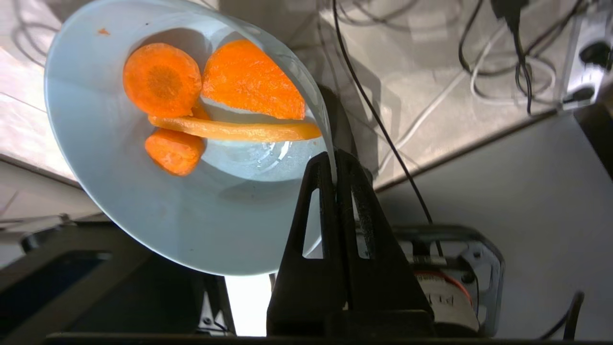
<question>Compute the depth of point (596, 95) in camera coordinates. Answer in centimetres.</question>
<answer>Somewhere near 65.2 cm.</answer>
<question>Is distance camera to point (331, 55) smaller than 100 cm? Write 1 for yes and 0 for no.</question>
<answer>1</answer>
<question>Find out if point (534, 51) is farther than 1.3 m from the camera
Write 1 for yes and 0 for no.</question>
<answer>0</answer>
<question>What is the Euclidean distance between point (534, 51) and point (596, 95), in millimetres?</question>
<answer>Estimated: 199 mm.</answer>
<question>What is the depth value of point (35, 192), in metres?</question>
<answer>It's 1.000 m away.</answer>
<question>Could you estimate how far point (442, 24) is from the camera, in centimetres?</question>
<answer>About 57.4 cm from the camera.</answer>
